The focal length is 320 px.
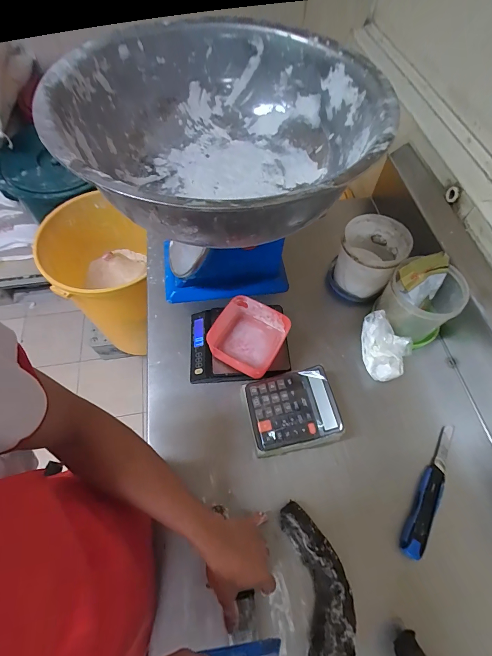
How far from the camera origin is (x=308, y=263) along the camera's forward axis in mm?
1149

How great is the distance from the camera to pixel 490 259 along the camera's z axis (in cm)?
59.7

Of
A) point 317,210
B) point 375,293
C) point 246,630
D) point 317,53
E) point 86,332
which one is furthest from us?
point 86,332

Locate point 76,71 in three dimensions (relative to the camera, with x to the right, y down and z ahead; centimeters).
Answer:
(-25.2, -38.2, 47.0)

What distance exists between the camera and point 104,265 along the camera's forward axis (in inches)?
48.03

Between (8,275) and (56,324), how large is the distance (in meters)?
0.336

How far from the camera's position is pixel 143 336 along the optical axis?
1210 mm

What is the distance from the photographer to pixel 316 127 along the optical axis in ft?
1.774

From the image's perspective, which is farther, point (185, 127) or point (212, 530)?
point (185, 127)

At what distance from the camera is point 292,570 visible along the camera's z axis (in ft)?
1.638

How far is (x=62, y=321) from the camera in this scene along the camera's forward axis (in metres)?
1.757

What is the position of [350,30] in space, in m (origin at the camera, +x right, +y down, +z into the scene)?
(0.311, -0.885, 0.940)

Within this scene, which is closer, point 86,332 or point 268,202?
point 268,202

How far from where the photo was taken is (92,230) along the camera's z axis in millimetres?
1165

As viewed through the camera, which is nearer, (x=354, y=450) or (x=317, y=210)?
(x=317, y=210)

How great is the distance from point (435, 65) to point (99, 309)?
1154 millimetres

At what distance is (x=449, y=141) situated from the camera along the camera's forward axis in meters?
0.712

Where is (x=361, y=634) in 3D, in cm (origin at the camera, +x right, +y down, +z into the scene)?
(16.7, 44.1, 45.5)

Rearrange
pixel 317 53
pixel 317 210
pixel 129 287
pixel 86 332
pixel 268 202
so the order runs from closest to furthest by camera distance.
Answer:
pixel 268 202 → pixel 317 210 → pixel 317 53 → pixel 129 287 → pixel 86 332

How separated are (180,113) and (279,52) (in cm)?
19.6

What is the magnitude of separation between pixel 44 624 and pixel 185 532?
0.597 ft

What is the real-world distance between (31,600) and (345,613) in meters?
0.404

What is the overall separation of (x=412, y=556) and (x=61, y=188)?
4.637ft
